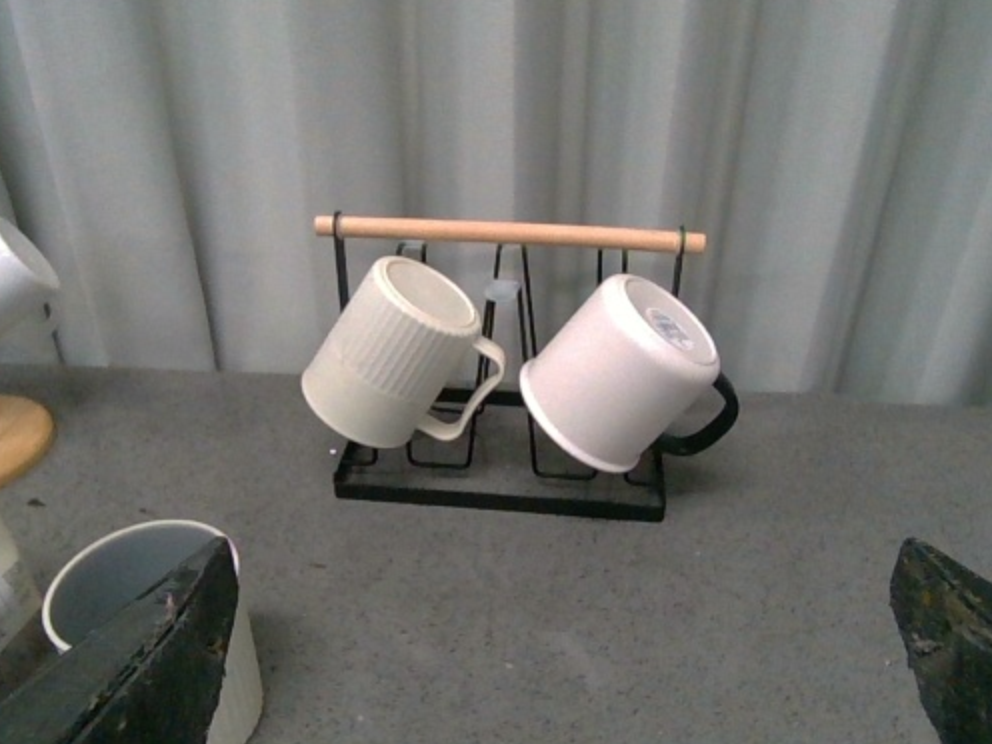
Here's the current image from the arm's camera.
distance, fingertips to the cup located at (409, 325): 14 inches
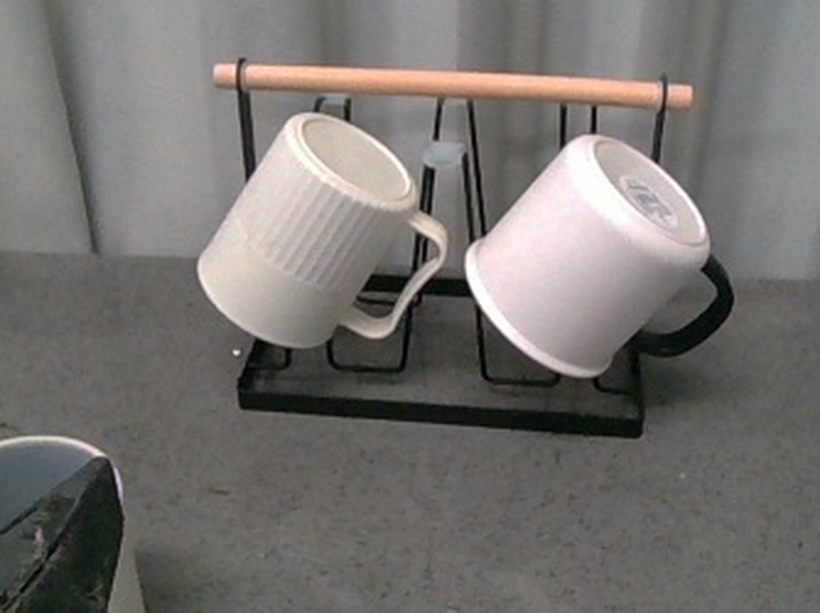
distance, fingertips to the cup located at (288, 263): 15 inches
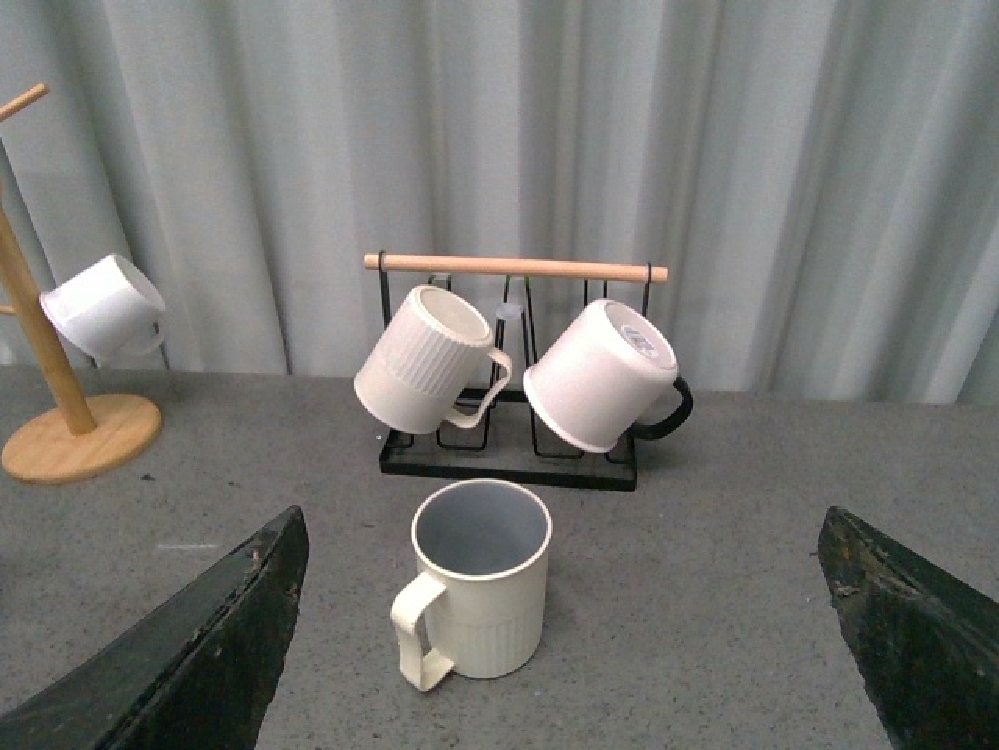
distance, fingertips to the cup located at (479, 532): 13 inches
